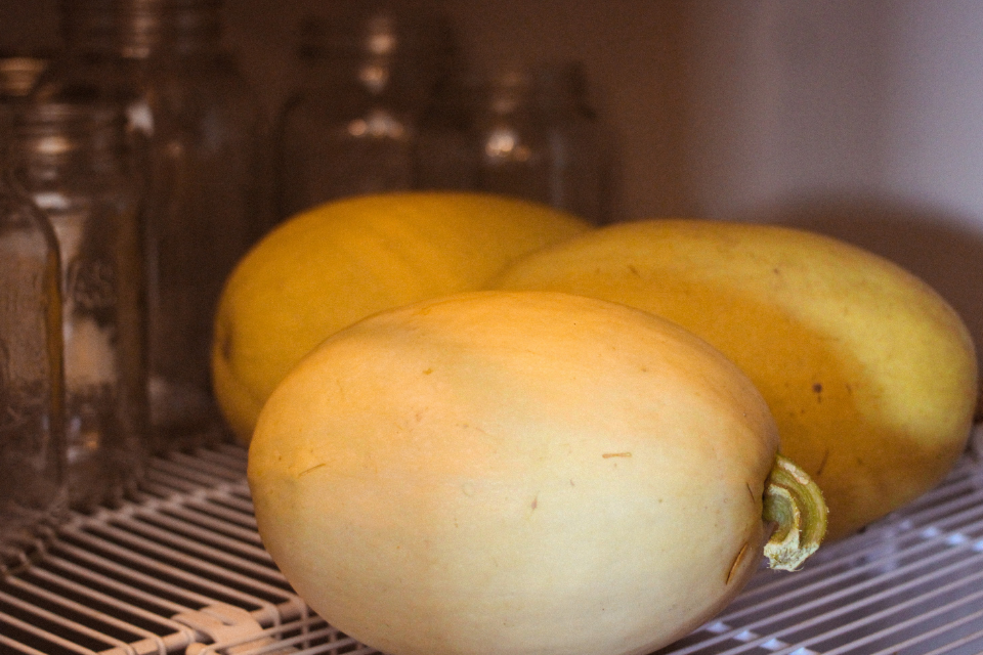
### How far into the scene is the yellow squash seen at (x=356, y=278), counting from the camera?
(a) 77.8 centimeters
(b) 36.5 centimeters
a

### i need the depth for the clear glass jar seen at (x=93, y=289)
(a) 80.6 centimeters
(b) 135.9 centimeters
a

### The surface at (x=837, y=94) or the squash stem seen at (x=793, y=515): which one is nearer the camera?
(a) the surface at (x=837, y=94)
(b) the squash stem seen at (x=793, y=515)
b

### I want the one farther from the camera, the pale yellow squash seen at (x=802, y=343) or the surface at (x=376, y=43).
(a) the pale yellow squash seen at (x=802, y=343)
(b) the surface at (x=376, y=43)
b

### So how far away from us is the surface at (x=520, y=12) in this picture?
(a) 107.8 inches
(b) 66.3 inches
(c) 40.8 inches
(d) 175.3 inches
c

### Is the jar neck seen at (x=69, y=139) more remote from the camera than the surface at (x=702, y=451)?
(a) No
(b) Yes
b

